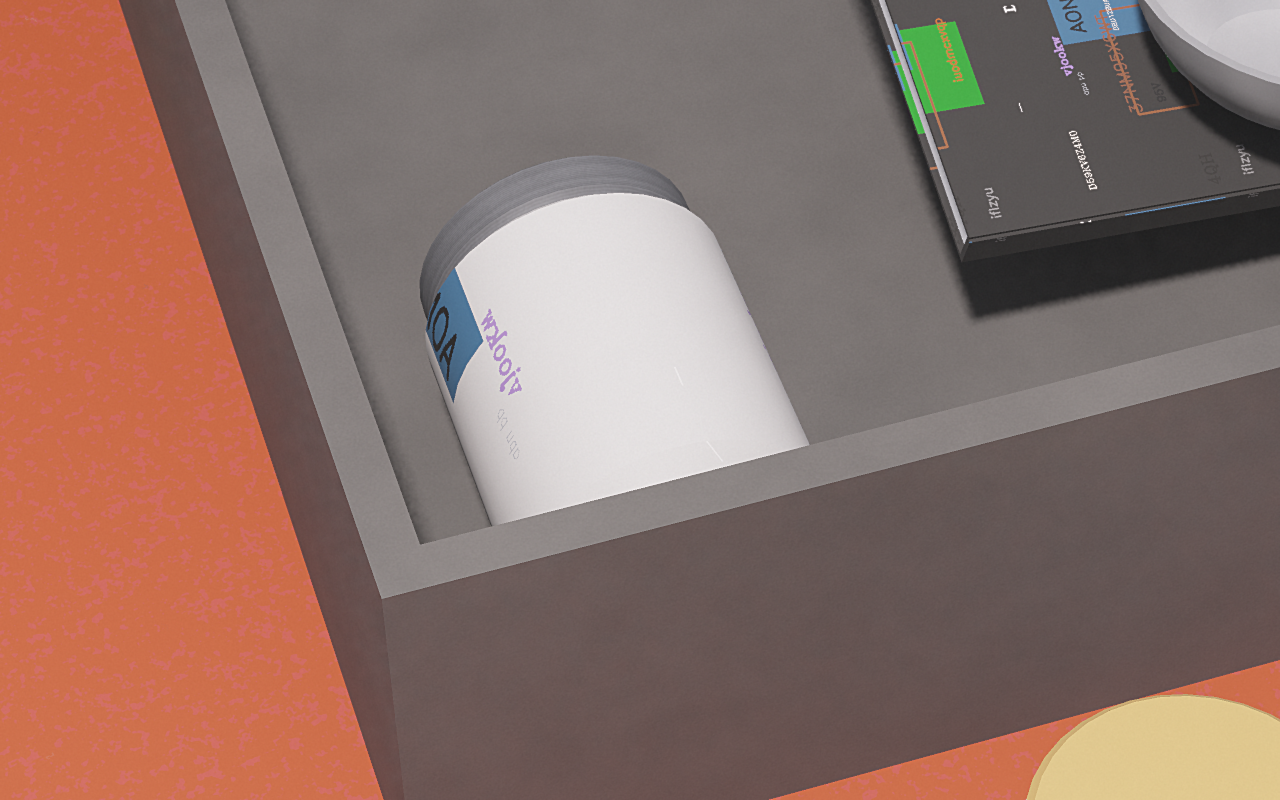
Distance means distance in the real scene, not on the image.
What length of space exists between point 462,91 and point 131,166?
10.0 centimetres

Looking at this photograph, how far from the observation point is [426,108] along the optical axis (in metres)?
1.128

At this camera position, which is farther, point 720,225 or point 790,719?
point 720,225

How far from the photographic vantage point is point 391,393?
105.5 centimetres

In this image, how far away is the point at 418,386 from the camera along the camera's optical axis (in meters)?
1.057

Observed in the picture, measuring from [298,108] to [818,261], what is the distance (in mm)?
164

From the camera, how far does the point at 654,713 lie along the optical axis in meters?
0.925

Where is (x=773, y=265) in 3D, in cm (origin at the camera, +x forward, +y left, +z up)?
(108.4, -3.8, 3.8)

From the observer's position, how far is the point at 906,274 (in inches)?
42.56

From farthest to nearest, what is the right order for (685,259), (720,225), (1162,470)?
1. (720,225)
2. (685,259)
3. (1162,470)

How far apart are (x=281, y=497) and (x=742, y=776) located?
0.528ft

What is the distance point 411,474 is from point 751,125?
0.162 meters

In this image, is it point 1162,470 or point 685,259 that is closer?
point 1162,470

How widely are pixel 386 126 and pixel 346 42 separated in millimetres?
38

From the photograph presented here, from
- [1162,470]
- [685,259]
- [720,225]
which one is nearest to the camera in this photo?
[1162,470]

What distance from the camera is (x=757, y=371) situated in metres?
0.965

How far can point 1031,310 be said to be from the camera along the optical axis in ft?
3.514

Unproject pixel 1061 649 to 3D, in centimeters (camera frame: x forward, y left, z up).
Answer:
(95.9, -10.6, -6.2)

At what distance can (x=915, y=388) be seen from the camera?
105.3 cm

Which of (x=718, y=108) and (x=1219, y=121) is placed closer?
(x=1219, y=121)

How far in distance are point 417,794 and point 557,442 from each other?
9.4 centimetres

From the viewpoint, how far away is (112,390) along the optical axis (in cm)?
106.2

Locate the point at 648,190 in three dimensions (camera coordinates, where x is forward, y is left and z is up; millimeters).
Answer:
(1004, -2, 55)
